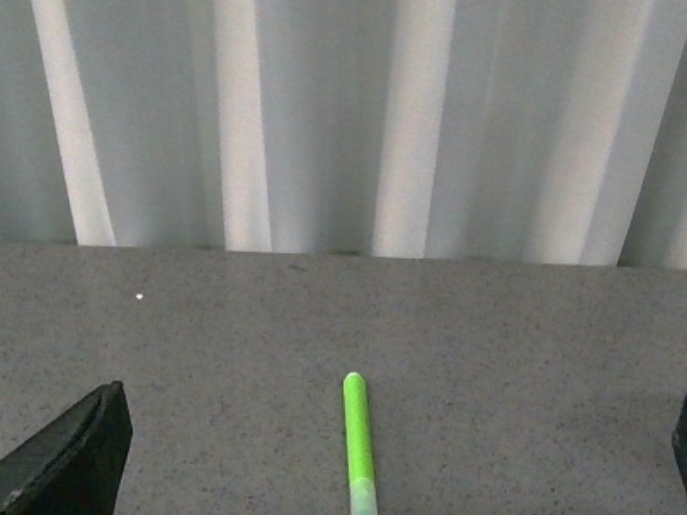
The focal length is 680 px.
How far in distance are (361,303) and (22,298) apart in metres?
0.30

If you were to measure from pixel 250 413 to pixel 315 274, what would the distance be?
7.86 inches

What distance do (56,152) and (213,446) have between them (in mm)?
357

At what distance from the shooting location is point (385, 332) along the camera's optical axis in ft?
1.87

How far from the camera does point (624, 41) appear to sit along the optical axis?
0.56 m

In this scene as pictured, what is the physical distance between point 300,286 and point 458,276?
153mm

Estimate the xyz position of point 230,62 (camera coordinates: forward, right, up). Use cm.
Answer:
(57.1, -9.5, 16.4)

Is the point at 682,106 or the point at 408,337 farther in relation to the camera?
the point at 682,106

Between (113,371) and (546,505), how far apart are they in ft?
1.05

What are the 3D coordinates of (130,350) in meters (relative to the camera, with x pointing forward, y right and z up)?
(0.530, -0.168, -0.074)

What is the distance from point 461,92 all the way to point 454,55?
0.117 feet

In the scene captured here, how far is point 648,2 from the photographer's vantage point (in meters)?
0.54

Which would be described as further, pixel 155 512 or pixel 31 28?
pixel 31 28

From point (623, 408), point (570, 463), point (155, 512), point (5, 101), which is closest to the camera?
point (155, 512)

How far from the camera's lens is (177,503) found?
0.41 meters

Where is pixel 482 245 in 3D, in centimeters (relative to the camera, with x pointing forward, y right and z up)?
(70.5, 14.3, 1.2)

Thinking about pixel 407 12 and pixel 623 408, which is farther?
pixel 407 12

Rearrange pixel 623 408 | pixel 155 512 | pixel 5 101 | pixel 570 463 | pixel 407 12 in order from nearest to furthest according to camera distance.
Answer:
1. pixel 155 512
2. pixel 570 463
3. pixel 623 408
4. pixel 407 12
5. pixel 5 101

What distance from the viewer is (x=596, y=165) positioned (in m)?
0.62

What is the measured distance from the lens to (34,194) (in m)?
0.68

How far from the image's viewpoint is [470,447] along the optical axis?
1.501ft

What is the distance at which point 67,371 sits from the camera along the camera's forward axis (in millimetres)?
506

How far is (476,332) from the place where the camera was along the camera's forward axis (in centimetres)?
57.6
